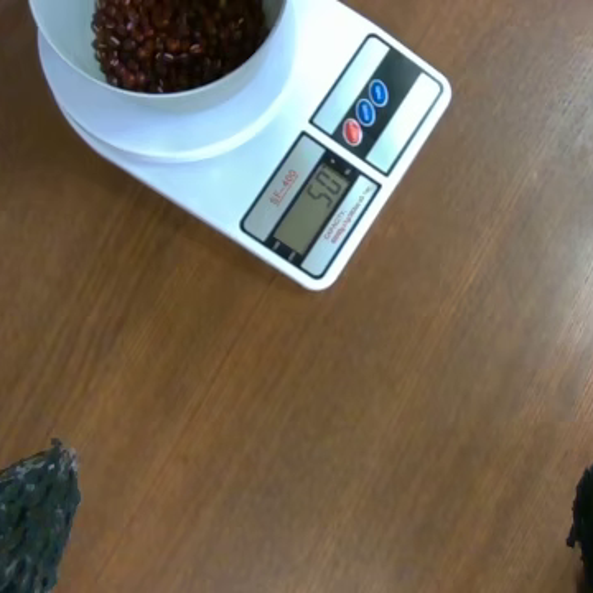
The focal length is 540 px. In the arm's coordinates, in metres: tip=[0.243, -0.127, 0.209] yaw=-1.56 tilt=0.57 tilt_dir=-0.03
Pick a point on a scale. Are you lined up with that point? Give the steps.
Scale: pixel (280, 163)
Spot straight below the gripper: (322, 398)
Offset right in the image ≈ -0.027 m
Offset up in the image ≈ 0.133 m
Image right, in the arm's axes = (cos(yaw), sin(yaw)) = (cos(-1.56), sin(-1.56)) = (0.011, -1.000)
Image up, in the arm's axes = (-sin(yaw), cos(yaw)) = (1.000, 0.011)
Move = offset right × image right + offset up × image up = -0.027 × (0.011, -1.000) + 0.133 × (1.000, 0.011) = (0.133, 0.028) m
Goal = tip + move = (0.243, -0.127) + (0.133, 0.028) = (0.376, -0.099) m
Distance to move = √(0.133² + 0.028²) = 0.136 m
Lined up (within 0.02 m)? 0.136 ≥ 0.02, so no
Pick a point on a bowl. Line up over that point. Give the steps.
Bowl: pixel (68, 42)
Spot straight below the gripper: (322, 398)
Offset right in the image ≈ -0.126 m
Offset up in the image ≈ 0.173 m
Image right, in the arm's axes = (cos(yaw), sin(yaw)) = (cos(-1.56), sin(-1.56)) = (0.011, -1.000)
Image up, in the arm's axes = (-sin(yaw), cos(yaw)) = (1.000, 0.011)
Move = offset right × image right + offset up × image up = -0.126 × (0.011, -1.000) + 0.173 × (1.000, 0.011) = (0.172, 0.128) m
Goal = tip + move = (0.243, -0.127) + (0.172, 0.128) = (0.415, 0.001) m
Distance to move = √(0.172² + 0.128²) = 0.214 m
Lined up already (within 0.02 m)? 0.214 ≥ 0.02, so no
